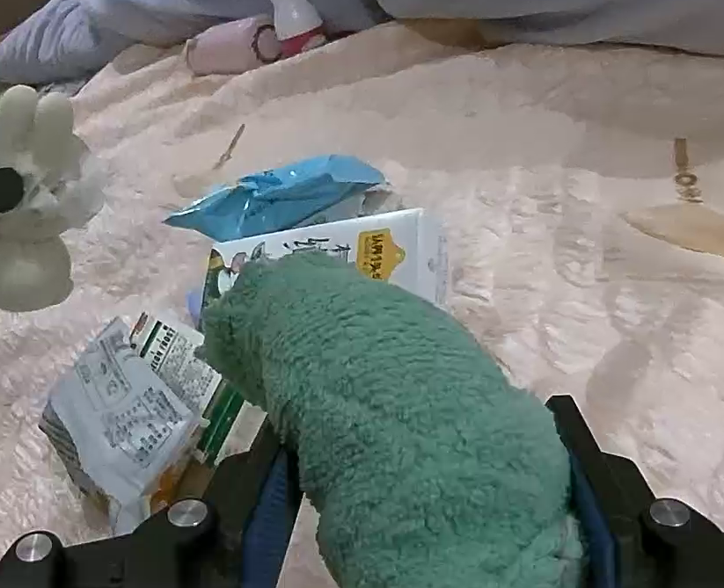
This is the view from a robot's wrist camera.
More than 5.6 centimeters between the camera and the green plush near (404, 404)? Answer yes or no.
Yes.
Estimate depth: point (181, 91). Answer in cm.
~59.7 centimeters.
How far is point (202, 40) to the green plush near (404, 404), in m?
~0.619 meters.
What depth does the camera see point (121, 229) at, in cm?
~44.2 centimeters.
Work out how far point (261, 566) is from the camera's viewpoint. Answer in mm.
~78 millimeters.
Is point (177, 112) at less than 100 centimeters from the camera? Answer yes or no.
Yes.
